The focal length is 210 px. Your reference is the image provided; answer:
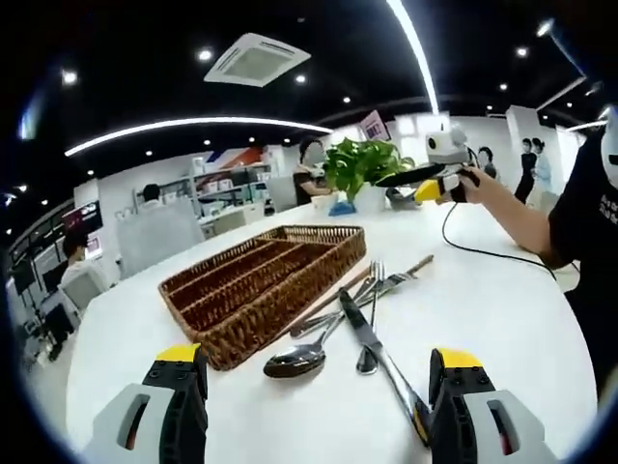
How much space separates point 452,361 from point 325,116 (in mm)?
5209

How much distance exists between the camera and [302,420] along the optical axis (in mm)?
109

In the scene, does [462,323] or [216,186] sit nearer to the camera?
[462,323]

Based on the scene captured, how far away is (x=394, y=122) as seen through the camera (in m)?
4.040

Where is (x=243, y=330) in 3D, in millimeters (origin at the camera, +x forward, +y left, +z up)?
(183, 76, -78)

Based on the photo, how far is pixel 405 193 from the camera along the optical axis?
776mm

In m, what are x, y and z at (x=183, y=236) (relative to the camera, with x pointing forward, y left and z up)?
(0.849, 0.677, 0.075)

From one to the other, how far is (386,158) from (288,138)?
549.8cm

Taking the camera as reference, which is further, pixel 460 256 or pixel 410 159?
pixel 410 159

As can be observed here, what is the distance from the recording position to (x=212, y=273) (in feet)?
1.035

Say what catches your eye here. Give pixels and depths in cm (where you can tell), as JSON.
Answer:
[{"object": "tray", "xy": [261, 280], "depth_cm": 30.1}, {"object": "knife", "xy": [372, 338], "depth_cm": 17.8}, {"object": "table", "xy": [502, 319]}]

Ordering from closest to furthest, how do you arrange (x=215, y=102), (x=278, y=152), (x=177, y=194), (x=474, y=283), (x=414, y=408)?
(x=414, y=408) → (x=474, y=283) → (x=215, y=102) → (x=177, y=194) → (x=278, y=152)

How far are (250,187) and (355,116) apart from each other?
10.189 ft

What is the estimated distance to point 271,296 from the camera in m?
0.210

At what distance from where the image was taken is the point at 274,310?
215 mm

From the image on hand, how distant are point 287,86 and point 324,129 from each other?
7.807 ft

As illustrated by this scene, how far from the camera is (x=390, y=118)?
4050 millimetres

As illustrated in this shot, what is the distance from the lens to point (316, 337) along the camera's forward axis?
0.667ft
